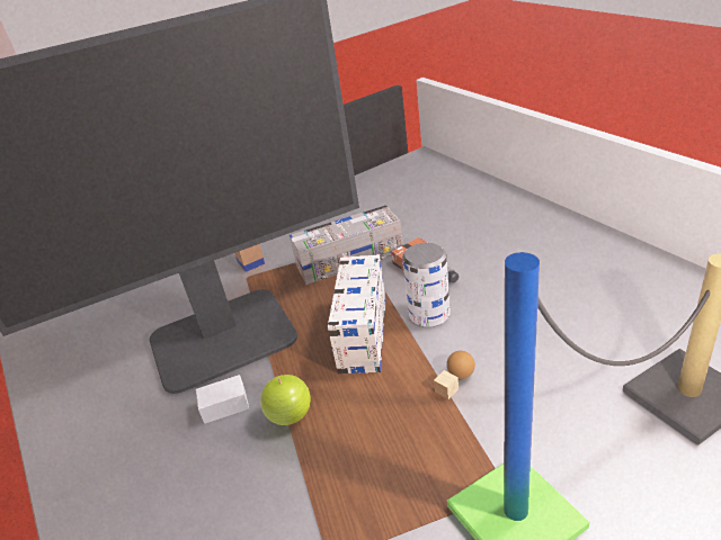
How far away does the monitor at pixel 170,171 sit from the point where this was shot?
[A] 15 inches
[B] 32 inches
B
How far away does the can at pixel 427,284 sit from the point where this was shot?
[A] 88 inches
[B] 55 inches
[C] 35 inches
C
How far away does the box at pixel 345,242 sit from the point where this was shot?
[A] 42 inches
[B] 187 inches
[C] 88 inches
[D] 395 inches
A
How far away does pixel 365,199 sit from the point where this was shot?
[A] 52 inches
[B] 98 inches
A
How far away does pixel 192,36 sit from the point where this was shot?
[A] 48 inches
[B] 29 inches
B
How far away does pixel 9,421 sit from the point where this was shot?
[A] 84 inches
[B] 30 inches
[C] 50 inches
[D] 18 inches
A
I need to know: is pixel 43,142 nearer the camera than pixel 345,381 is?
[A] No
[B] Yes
B
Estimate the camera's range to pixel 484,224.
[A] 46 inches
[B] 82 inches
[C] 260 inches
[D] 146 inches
A
